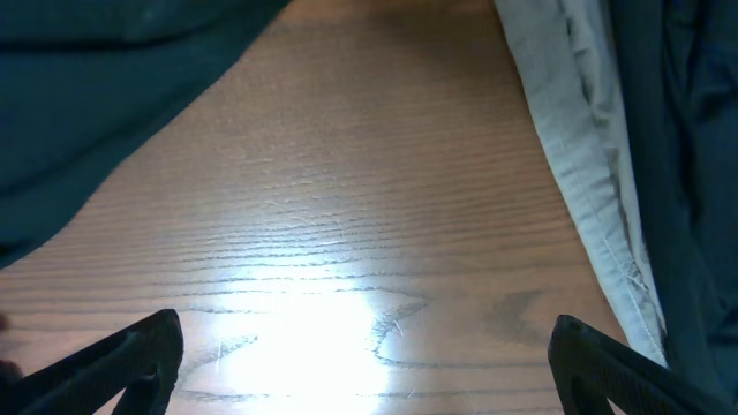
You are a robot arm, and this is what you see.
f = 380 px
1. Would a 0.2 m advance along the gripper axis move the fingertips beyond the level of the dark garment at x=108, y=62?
yes
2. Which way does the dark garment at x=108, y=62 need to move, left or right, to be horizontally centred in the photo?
right
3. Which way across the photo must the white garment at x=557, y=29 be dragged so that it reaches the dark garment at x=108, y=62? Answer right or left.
left
